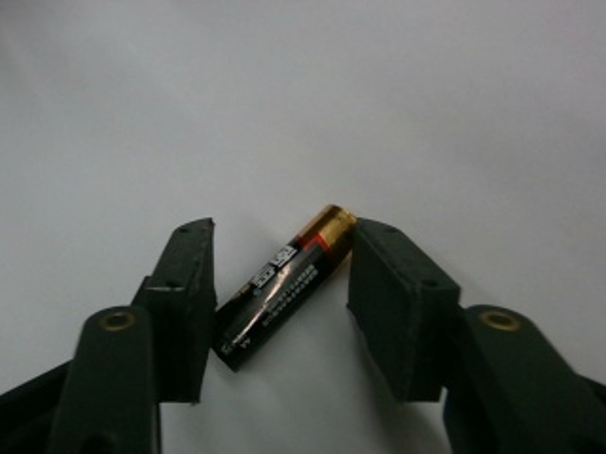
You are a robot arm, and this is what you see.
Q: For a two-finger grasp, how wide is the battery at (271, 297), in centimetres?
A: 1.3 cm
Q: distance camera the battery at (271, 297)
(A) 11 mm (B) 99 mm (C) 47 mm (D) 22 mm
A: (B) 99 mm
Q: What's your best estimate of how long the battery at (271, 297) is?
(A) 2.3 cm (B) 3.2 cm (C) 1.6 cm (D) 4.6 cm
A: (D) 4.6 cm
